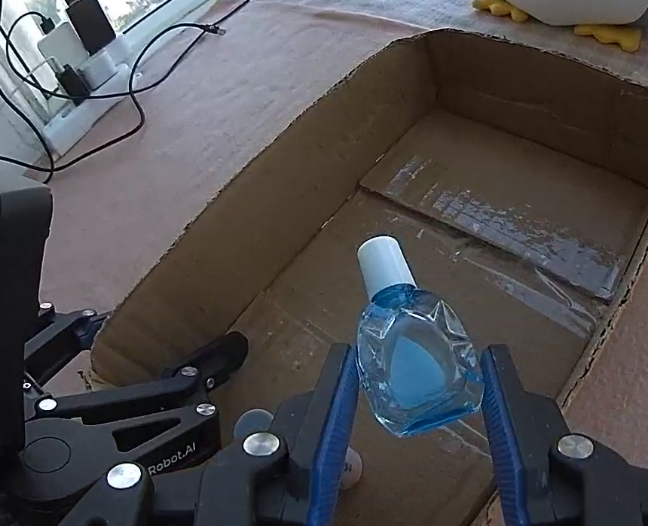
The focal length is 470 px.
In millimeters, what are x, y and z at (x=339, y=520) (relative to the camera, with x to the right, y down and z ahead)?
(2, 109, 176)

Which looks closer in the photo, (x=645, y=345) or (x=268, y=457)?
(x=268, y=457)

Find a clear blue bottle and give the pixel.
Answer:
[415,363]

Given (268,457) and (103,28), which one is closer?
(268,457)

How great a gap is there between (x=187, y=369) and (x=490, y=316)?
0.14m

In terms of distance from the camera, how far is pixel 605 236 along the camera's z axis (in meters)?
0.20

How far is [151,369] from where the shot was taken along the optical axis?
0.22 m

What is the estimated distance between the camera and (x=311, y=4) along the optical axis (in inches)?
17.72

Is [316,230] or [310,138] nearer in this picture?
[310,138]

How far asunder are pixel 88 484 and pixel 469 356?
0.12 metres

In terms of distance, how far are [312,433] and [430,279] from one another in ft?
0.49

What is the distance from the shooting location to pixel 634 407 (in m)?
0.16

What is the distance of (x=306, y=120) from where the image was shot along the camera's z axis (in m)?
0.23

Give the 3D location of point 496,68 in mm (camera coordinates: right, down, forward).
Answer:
(93, -110, 230)

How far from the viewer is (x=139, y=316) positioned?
0.21m

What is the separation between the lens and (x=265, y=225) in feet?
0.79

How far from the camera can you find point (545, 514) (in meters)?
0.06

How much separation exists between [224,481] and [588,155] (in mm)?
240
